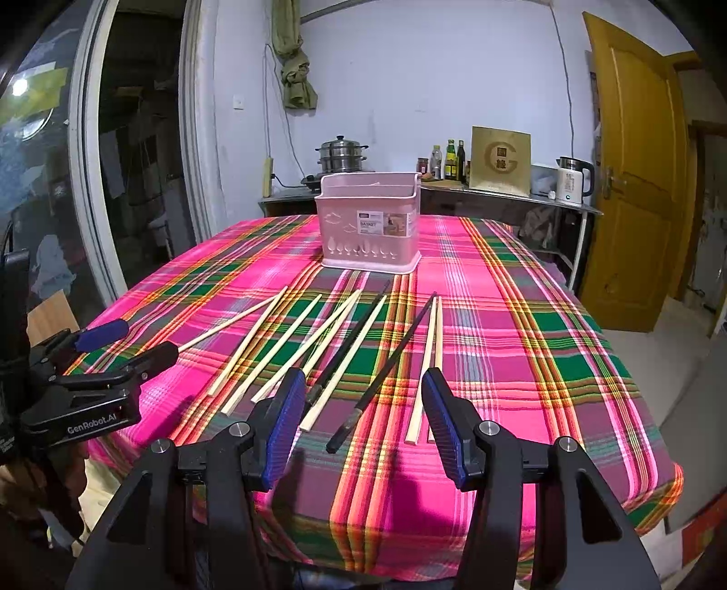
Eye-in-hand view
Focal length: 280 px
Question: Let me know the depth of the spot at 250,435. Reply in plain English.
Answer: The camera is separated from the spot at 250,435 by 7.2 cm.

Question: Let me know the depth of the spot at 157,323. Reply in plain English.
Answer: The camera is separated from the spot at 157,323 by 30.8 cm.

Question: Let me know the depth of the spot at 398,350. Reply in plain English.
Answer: The camera is separated from the spot at 398,350 by 25.2 cm.

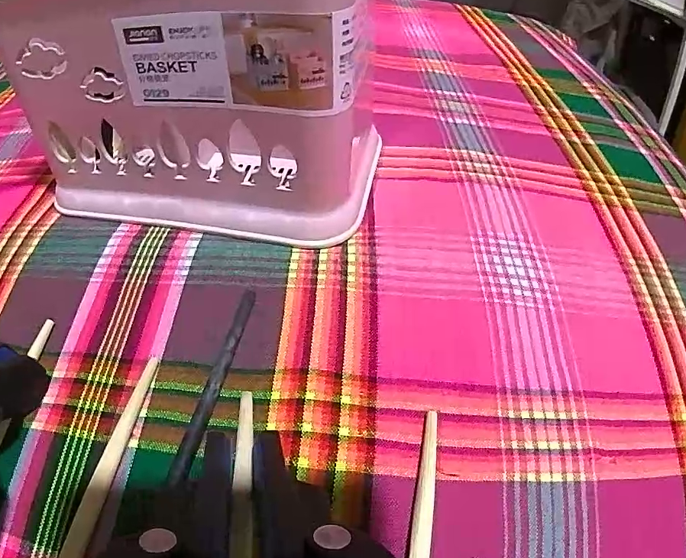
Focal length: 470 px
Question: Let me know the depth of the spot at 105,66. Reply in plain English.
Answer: The camera is separated from the spot at 105,66 by 13.6 cm.

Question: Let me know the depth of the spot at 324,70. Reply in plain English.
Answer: The camera is separated from the spot at 324,70 by 13.1 cm.

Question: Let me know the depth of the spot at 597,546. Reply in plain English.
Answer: The camera is separated from the spot at 597,546 by 10.6 cm.

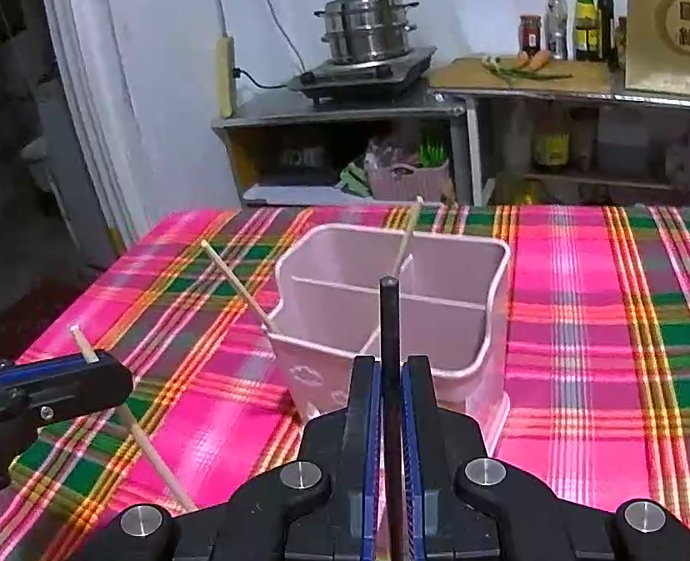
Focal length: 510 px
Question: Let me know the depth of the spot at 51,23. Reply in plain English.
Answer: The camera is separated from the spot at 51,23 by 109.7 cm.

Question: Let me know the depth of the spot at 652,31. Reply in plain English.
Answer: The camera is separated from the spot at 652,31 by 86.5 cm.

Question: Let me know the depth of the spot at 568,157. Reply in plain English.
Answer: The camera is separated from the spot at 568,157 by 139.3 cm.

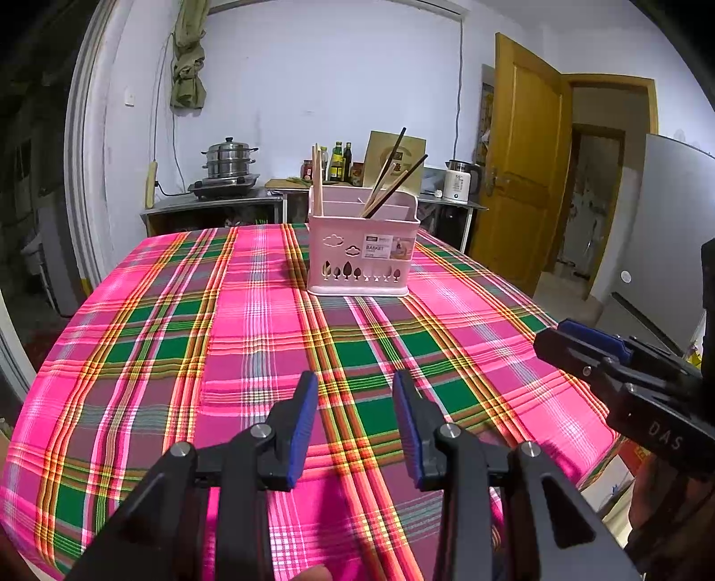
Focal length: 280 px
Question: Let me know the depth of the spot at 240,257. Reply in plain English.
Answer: The camera is separated from the spot at 240,257 by 47.0 cm.

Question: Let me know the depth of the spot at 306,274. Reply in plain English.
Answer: The camera is separated from the spot at 306,274 by 43.1 cm.

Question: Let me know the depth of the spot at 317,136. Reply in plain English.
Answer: The camera is separated from the spot at 317,136 by 142.1 cm.

